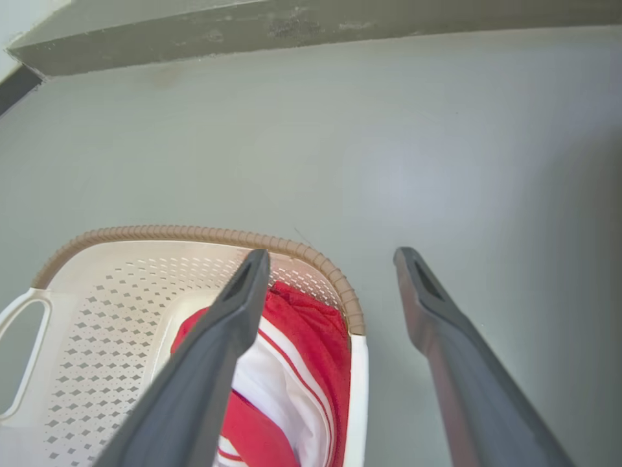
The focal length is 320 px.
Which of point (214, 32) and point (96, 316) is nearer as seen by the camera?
point (96, 316)

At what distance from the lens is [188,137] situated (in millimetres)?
516

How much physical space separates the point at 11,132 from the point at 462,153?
90.7 cm

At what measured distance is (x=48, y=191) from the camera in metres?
0.57

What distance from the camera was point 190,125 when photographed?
52.6 cm

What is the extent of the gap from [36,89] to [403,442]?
0.95 metres

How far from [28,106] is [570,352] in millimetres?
1039

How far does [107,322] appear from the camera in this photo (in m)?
0.34

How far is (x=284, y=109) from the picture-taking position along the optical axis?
0.48m

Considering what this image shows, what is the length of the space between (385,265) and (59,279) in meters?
0.32

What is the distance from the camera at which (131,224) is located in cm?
47.9

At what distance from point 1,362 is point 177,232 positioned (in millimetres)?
423

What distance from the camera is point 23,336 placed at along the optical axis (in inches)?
17.93

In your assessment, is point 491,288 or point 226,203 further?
point 226,203

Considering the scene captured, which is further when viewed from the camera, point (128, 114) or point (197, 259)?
point (128, 114)

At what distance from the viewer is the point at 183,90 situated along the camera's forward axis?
0.57 meters

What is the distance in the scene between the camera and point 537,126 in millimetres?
358

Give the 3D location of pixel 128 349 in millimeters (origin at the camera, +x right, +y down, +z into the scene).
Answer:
(-206, 131, 359)

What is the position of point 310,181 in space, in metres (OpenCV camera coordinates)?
(0.000, -0.068, 0.417)

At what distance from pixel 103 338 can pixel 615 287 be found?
1.668ft

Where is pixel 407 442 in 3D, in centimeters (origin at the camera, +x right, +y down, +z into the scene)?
(8.7, 18.9, 28.1)
